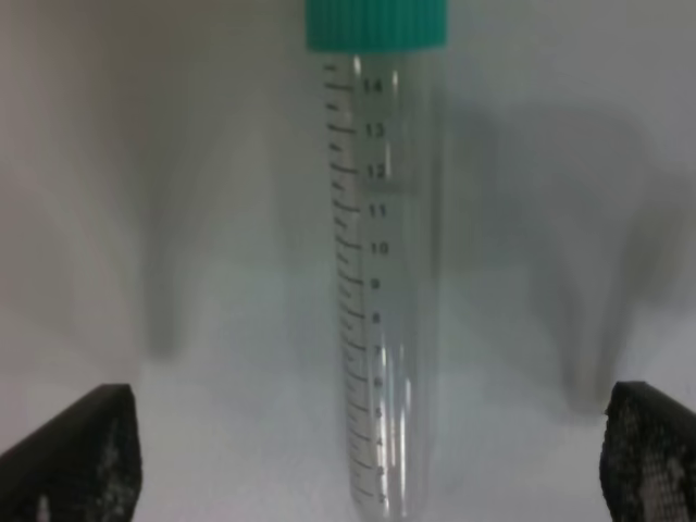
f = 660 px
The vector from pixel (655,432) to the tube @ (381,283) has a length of 0.058 m.
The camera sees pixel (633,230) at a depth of 0.134 m.
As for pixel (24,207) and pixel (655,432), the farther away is pixel (24,207).
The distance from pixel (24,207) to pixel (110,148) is 0.023 m.
